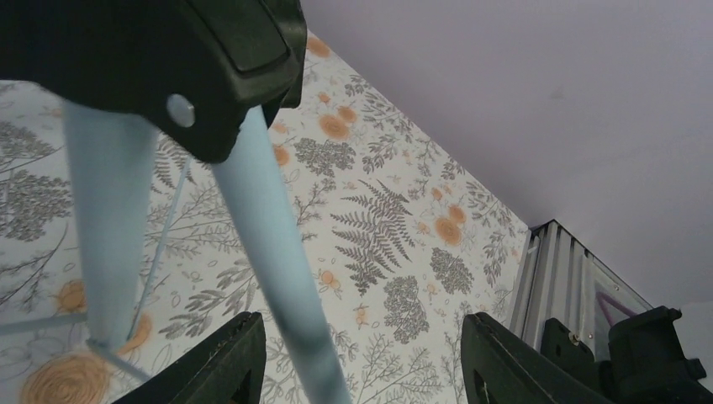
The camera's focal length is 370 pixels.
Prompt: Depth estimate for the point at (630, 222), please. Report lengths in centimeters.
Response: approximately 55.3 centimeters

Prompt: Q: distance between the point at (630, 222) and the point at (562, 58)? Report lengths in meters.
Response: approximately 0.273 meters

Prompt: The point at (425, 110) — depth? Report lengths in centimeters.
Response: approximately 59.9 centimeters

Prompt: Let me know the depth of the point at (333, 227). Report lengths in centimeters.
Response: approximately 37.2 centimeters

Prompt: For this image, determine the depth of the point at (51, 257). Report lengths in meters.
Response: approximately 0.239 meters

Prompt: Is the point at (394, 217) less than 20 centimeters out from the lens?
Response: no

